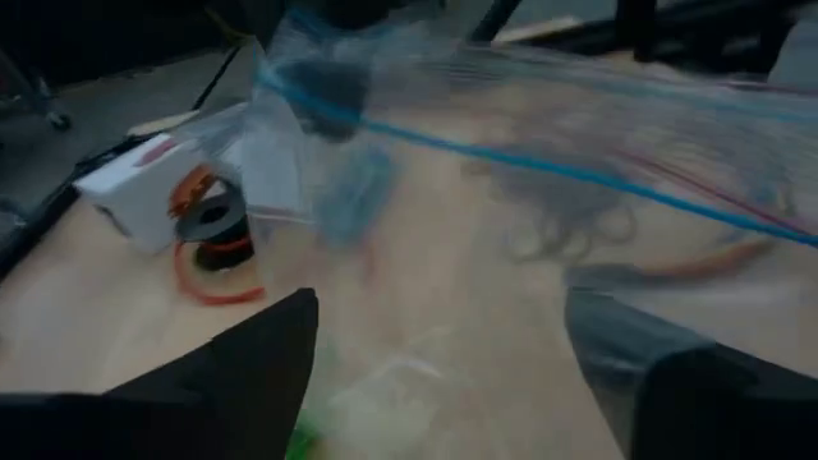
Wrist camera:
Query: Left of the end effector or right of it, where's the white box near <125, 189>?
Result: From what I can see, left.
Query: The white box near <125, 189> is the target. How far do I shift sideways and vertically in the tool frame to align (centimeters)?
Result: You'd move 25.2 cm left and 2.8 cm down.
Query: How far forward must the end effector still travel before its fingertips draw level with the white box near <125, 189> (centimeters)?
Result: It's 24.0 cm.
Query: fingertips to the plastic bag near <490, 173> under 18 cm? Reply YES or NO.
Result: NO
